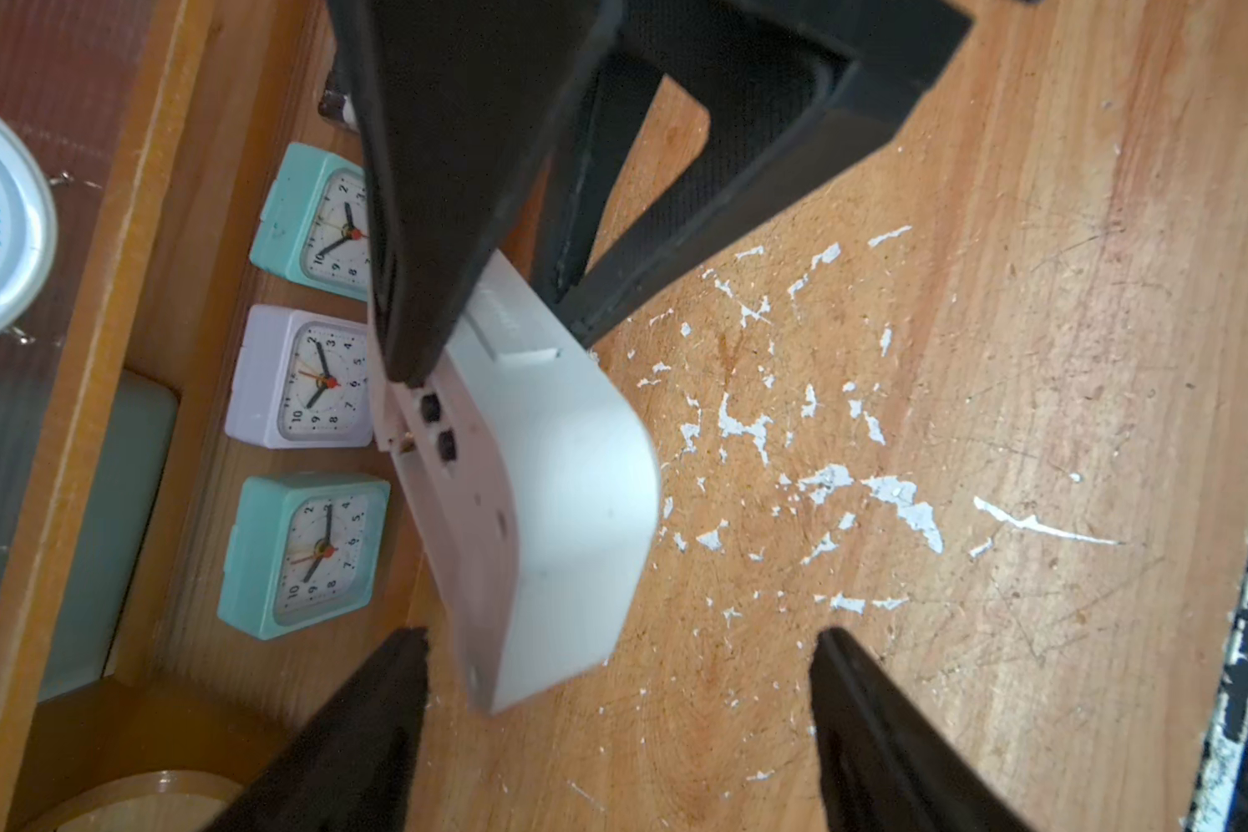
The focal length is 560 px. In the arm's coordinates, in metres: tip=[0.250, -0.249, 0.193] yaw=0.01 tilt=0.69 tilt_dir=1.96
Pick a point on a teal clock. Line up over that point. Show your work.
Teal clock: at (308, 524)
Where the gripper would land: (609, 653)
Gap right in the picture ≈ -0.175 m
Gap up in the picture ≈ -0.002 m
Picture right, in the arm's axes = (cos(yaw), sin(yaw)) = (cos(0.01), sin(0.01)) = (1.000, 0.010)
Picture up, in the arm's axes = (-sin(yaw), cos(yaw)) = (-0.010, 1.000)
Move = gap right * picture right + gap up * picture up = -0.175 * (1.000, 0.010) + (-0.002) * (-0.010, 1.000) = (-0.175, -0.004) m
Target = tip + move = (0.250, -0.249) + (-0.175, -0.004) = (0.075, -0.253) m
Length of the move = sqrt((-0.175)^2 + (-0.004)^2) = 0.175 m
Lined up already (within 0.02 m)? 0.175 >= 0.02, so no
